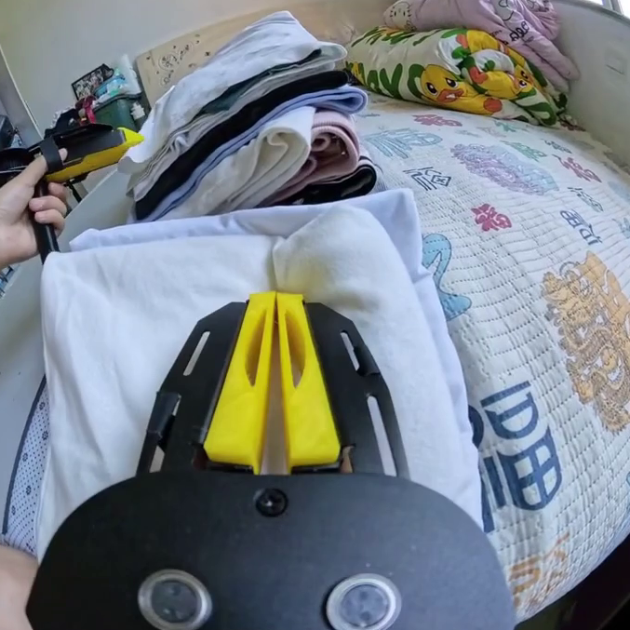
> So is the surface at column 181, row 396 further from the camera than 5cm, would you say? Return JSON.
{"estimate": true}
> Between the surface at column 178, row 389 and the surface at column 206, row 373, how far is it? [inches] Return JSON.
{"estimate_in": 0.4}
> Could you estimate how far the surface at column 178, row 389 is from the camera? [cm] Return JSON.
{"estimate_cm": 7.1}
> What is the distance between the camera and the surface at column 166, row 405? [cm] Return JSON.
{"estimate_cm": 6.7}
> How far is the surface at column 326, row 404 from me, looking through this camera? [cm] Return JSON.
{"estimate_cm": 7.4}
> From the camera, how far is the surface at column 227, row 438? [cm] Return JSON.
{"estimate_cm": 6.2}
